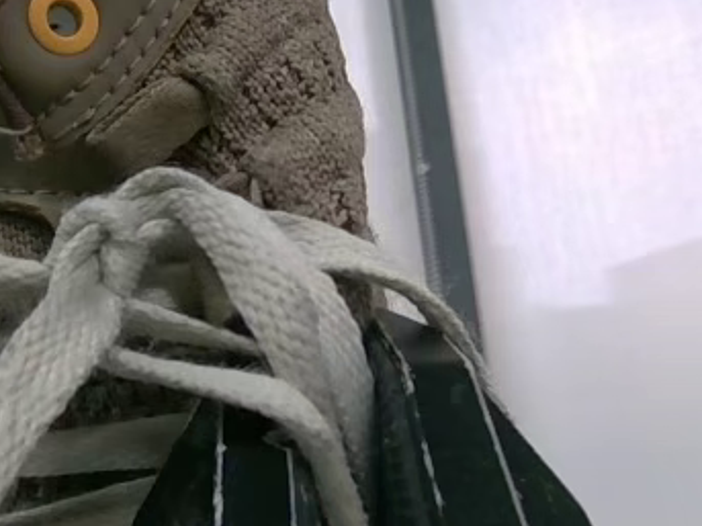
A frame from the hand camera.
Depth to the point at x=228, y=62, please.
0.098 m
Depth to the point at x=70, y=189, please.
0.098 m
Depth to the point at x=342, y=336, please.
0.077 m
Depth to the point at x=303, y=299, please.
0.074 m
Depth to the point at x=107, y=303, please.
0.075 m
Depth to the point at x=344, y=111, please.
0.110 m
